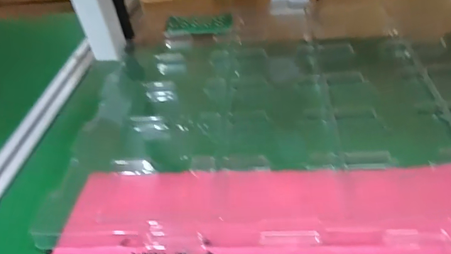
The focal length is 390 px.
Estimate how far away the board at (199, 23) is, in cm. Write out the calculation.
Endpoints: (166, 25), (233, 22)
Physical span ≈ 10.9 cm
Apparent span = √((233 - 166)² + (25 - 22)²) = 67 px
Depth = focal length · physical span / apparent span = 390 · 10.9 / 67 = 63.4 cm
